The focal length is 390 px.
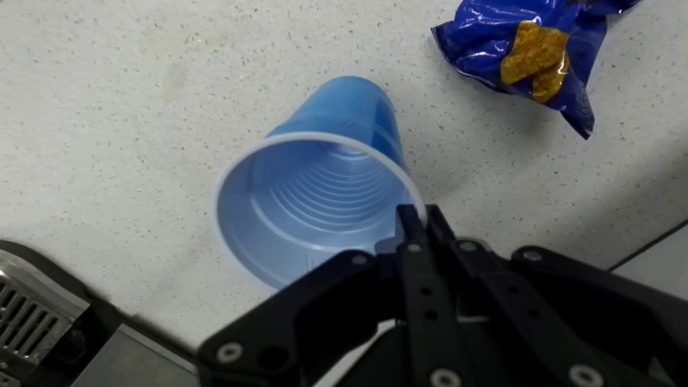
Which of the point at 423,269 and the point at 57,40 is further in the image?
the point at 57,40

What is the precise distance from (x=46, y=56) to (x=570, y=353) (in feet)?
1.263

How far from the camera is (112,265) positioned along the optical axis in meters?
0.411

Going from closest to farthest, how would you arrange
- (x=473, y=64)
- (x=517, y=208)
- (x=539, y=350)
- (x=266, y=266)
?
(x=539, y=350) → (x=266, y=266) → (x=473, y=64) → (x=517, y=208)

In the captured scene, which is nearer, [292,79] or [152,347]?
[292,79]

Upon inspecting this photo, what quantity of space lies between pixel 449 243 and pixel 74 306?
0.428m

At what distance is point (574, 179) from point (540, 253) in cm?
25.3

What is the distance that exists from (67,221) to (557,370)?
443 millimetres

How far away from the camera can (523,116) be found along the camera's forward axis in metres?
0.310

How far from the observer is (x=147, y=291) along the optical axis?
0.427 metres

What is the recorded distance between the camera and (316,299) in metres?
0.101

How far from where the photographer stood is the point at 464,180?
34.1 centimetres

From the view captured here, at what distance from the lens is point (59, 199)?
37.2 cm

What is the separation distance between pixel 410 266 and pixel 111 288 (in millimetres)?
429

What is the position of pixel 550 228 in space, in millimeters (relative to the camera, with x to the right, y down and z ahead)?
(186, 37, 360)

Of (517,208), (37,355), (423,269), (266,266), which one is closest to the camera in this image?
(423,269)

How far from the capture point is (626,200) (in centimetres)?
34.2

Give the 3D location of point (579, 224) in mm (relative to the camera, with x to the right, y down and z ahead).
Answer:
(210, 33, 357)

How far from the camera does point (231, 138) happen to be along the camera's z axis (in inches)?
13.08

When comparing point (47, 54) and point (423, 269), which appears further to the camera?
point (47, 54)

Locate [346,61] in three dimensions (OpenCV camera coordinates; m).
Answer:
(-0.001, -0.096, 0.296)

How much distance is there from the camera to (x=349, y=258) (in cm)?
12.0

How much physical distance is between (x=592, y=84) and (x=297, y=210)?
24.3 cm
